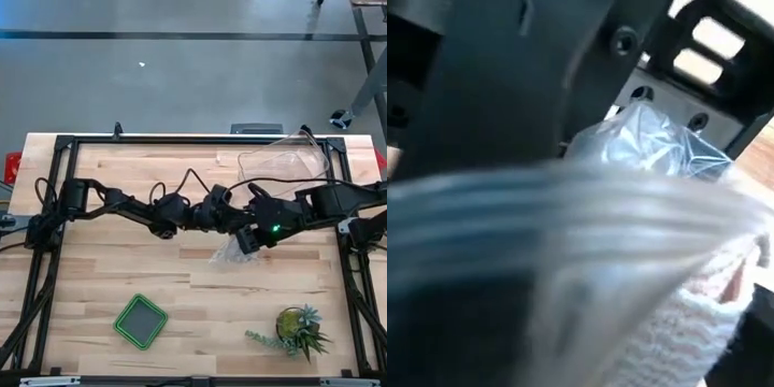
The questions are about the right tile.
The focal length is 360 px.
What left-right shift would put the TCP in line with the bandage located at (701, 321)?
1.0 centimetres right

